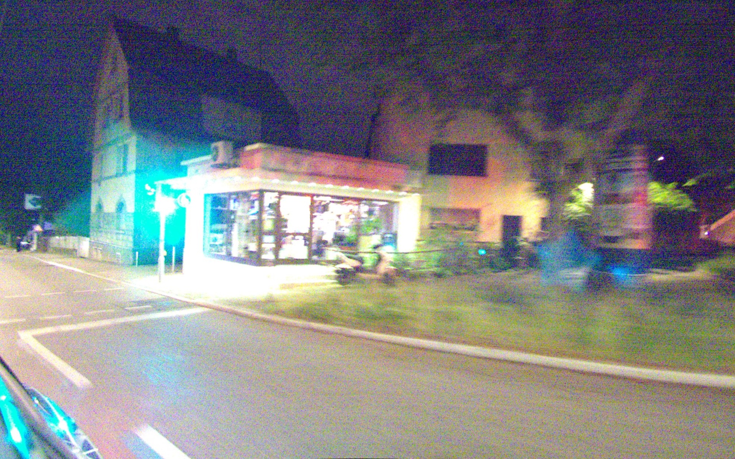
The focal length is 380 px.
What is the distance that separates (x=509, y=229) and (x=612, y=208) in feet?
20.1

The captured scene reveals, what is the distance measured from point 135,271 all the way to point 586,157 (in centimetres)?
1760

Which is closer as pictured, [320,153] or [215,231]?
[320,153]

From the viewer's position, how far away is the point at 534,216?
1536 cm

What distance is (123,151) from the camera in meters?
20.7

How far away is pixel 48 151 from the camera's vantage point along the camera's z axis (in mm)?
44280

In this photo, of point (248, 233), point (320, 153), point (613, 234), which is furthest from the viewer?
point (248, 233)

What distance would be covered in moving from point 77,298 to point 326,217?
914 centimetres

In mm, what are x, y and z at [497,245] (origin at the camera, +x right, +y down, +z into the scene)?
(4626, 573, 12995)

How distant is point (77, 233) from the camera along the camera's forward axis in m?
29.6

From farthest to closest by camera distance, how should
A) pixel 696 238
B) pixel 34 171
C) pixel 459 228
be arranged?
pixel 34 171 > pixel 696 238 > pixel 459 228

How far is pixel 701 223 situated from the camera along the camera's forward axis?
18815 millimetres

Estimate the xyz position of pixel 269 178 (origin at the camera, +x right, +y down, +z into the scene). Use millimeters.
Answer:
(-2392, -1255, 9933)

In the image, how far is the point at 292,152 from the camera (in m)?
11.3

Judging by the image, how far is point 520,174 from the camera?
1534 cm

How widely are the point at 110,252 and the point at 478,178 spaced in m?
20.4

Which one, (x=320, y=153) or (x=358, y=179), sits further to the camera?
(x=358, y=179)

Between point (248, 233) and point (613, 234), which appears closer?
point (613, 234)

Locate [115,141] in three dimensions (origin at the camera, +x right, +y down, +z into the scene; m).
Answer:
(-13.97, -4.79, 21.69)

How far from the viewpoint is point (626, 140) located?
9358 mm

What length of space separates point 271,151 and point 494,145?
9.01 metres

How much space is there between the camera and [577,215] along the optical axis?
1516 cm

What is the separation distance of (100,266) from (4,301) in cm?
1195
